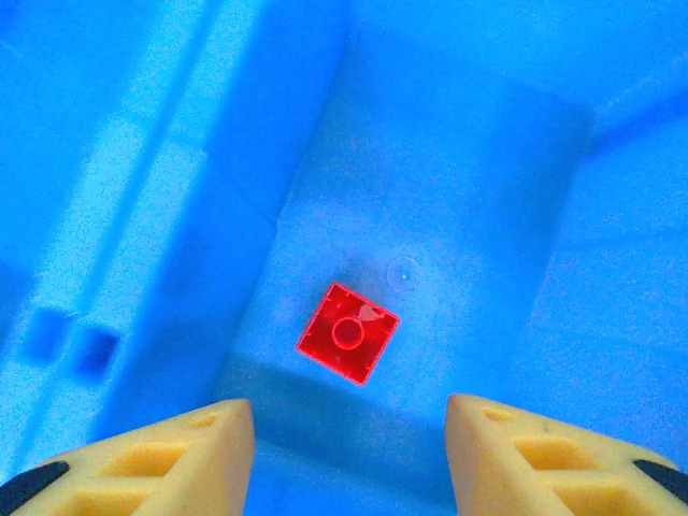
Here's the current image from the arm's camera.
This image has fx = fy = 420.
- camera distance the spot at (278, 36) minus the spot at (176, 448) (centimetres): 4.0
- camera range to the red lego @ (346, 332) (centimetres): 17.7
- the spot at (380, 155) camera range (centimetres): 19.9
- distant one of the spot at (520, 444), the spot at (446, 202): spot at (446, 202)
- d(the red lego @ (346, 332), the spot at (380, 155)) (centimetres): 8.5
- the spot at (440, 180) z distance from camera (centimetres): 20.0
